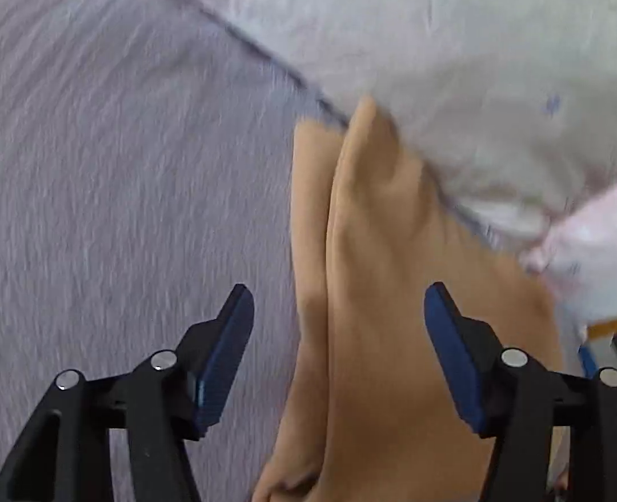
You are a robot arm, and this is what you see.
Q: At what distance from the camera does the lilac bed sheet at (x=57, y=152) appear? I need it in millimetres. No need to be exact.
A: Around 107 mm.
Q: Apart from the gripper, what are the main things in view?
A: a tan cloth, a greyish-purple sheet, whitish fabric and something pale pink
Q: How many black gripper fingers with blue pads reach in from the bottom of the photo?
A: two
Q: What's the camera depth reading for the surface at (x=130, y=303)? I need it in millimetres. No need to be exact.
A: Around 115 mm.
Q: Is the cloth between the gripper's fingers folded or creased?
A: yes, it is
